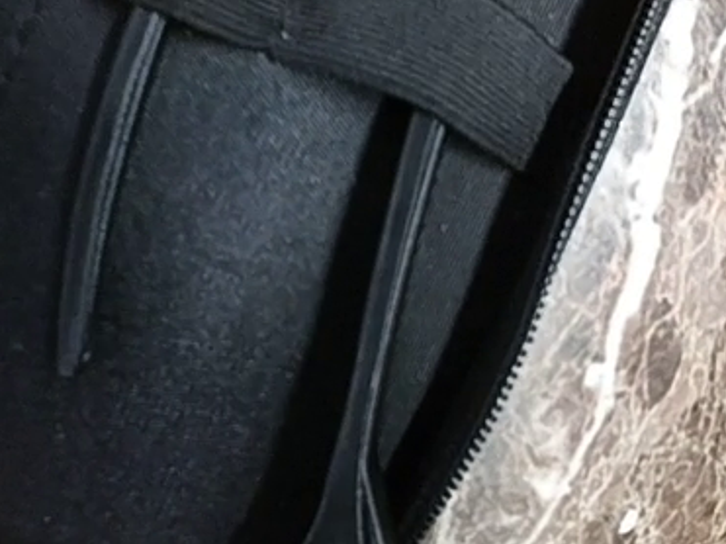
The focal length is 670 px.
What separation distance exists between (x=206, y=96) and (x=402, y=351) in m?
0.045

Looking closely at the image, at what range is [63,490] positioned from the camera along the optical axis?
0.094 meters

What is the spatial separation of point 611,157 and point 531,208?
2.3cm

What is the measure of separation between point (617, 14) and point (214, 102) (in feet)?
0.205

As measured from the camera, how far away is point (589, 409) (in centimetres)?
11.2

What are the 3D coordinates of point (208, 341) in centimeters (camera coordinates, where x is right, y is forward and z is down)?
(-2.2, 9.4, 1.0)

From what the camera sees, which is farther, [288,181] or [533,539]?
[533,539]

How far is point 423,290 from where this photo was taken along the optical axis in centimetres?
9.5

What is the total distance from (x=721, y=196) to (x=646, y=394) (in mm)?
39

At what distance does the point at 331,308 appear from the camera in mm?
96

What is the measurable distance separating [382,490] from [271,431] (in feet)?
0.061

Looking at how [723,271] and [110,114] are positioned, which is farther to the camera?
[723,271]

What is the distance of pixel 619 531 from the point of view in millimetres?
117

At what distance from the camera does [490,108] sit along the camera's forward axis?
86mm

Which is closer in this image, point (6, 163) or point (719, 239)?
point (6, 163)

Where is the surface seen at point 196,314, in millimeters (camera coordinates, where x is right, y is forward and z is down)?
(-24, 93, 6)

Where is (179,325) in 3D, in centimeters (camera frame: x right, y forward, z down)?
(-2.6, 9.3, 0.8)

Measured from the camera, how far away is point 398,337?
9.4cm

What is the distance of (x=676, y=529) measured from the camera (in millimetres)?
120

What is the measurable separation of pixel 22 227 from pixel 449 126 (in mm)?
61

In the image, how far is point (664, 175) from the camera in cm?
10.9
